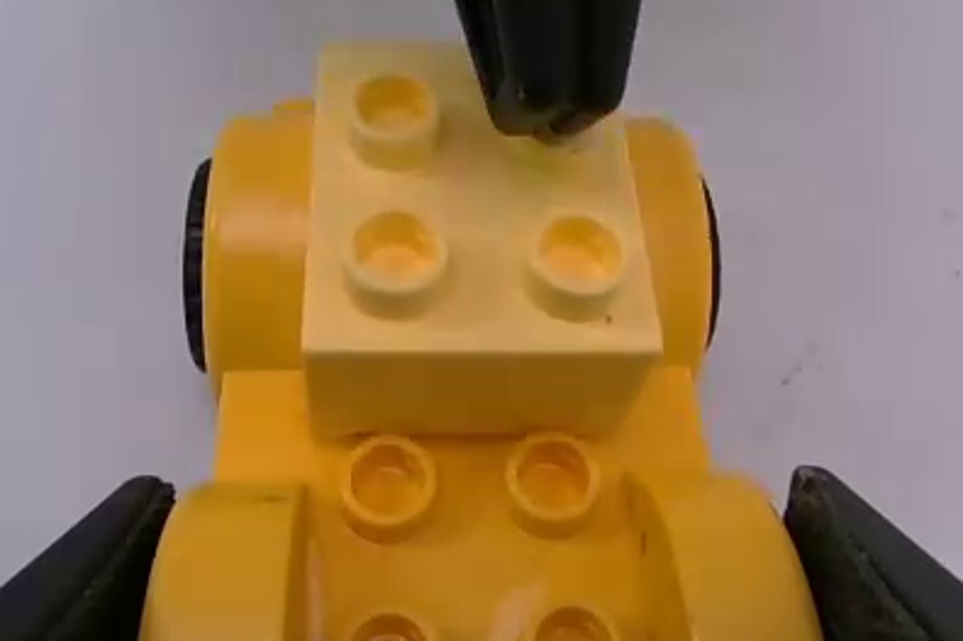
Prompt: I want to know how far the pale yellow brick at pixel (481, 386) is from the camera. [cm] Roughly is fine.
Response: 9 centimetres.

